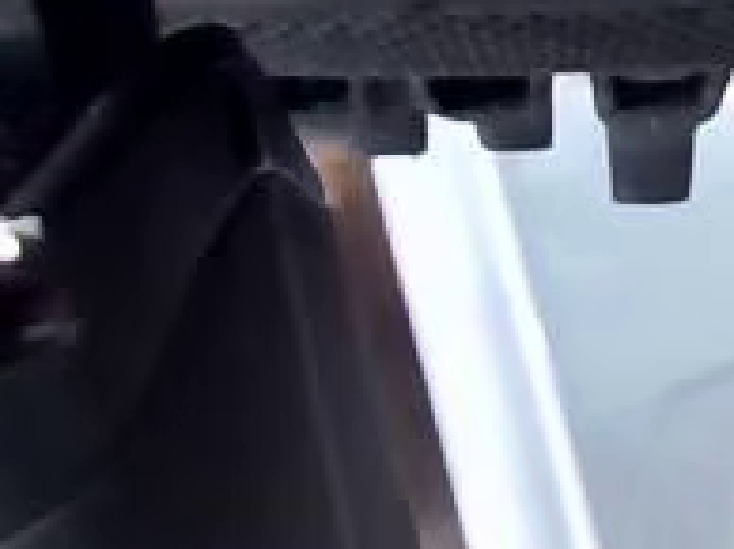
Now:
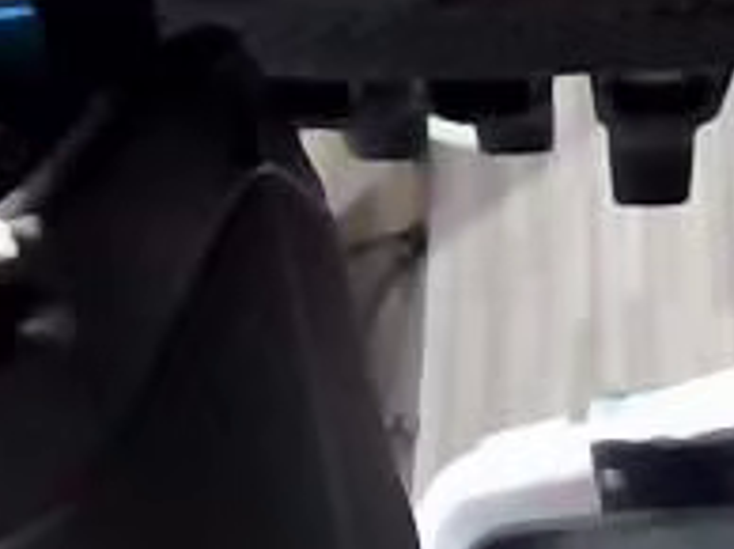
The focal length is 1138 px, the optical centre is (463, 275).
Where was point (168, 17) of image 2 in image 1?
on the gripper
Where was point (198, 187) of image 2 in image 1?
on the gripper
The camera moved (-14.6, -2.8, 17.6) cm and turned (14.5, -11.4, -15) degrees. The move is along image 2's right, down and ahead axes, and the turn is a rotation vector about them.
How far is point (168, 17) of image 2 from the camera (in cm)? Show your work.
Match in image 1: it moves with the camera, so can't triangulate
Depth ≈ 7.0 cm
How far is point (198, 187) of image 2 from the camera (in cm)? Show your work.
Match in image 1: it moves with the camera, so can't triangulate
Depth ≈ 6.2 cm
